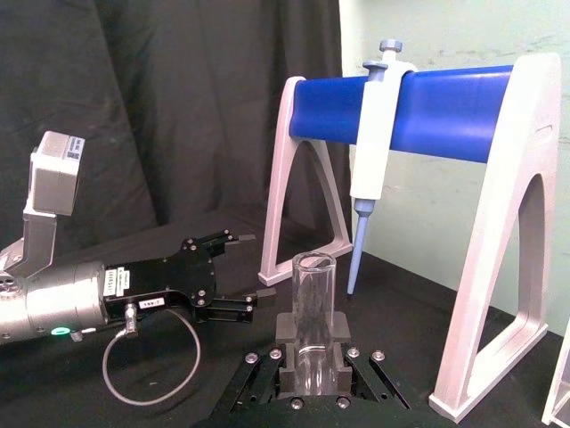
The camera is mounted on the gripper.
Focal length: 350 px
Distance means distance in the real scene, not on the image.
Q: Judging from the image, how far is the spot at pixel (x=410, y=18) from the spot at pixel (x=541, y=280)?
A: The real-world distance between the spot at pixel (x=410, y=18) and the spot at pixel (x=541, y=280) is approximately 570 millimeters.
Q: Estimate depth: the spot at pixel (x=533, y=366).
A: Seen from the camera, the spot at pixel (x=533, y=366) lies at a depth of 338 millimeters.
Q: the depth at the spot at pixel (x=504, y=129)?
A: Along the camera's viewing axis, the spot at pixel (x=504, y=129) is 235 millimeters out.
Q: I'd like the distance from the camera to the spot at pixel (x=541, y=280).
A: The distance between the lens and the spot at pixel (x=541, y=280) is 321 millimeters.
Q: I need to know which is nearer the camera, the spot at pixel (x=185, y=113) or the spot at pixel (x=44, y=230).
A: Between the spot at pixel (x=185, y=113) and the spot at pixel (x=44, y=230), the lens is nearest to the spot at pixel (x=44, y=230).
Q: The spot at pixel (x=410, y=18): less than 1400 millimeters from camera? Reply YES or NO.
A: YES.
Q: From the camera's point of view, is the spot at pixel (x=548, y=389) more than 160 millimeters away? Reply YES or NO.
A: YES.
